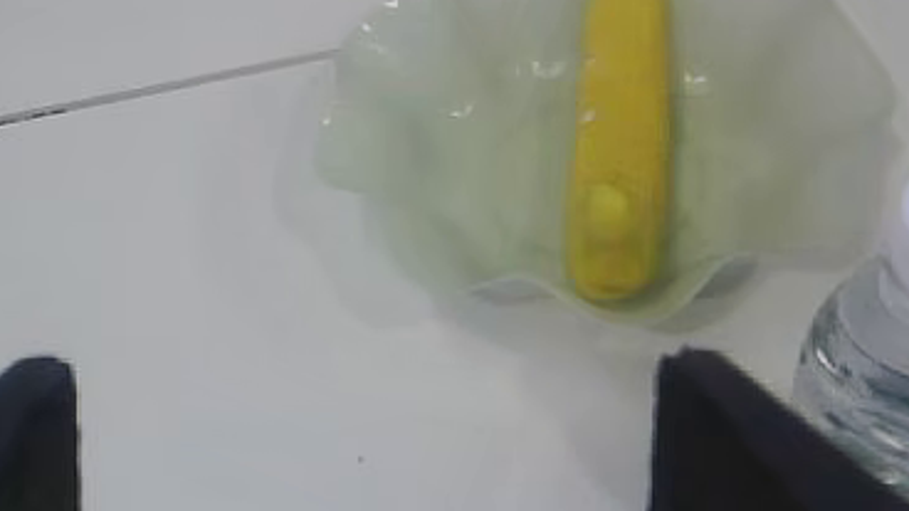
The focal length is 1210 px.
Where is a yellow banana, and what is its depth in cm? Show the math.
Position in the image: (623, 124)
Opposite edges: (577, 115), (673, 122)
Size in pixels = sqrt((673 - 577)^2 + (122 - 115)^2) = 96 px
Physical size ≈ 3.8 cm
Depth = focal length * physical size / size in pixels = 1210 * 3.8 / 96 = 47.9 cm
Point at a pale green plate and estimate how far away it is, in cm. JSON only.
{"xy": [416, 139], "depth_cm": 52.3}
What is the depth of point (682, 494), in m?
0.109
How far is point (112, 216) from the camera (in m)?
0.554
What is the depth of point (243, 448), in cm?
45.8
